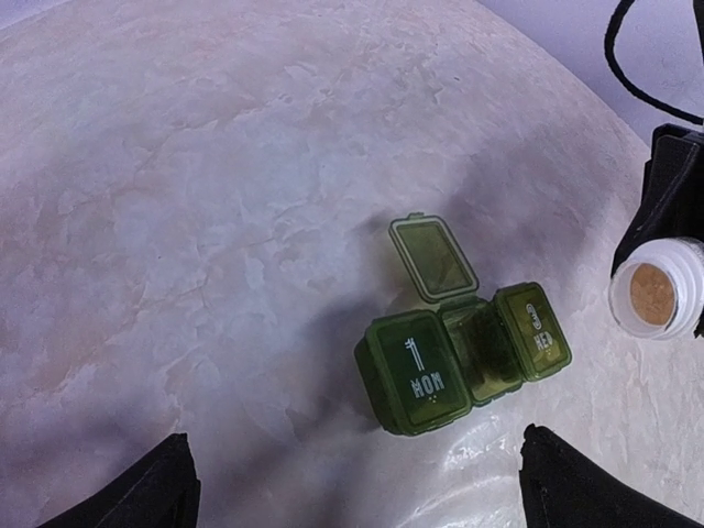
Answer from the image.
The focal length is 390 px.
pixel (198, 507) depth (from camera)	9.3 cm
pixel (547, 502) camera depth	7.7 cm
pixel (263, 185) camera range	17.1 cm
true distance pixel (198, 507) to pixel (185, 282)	8.1 cm
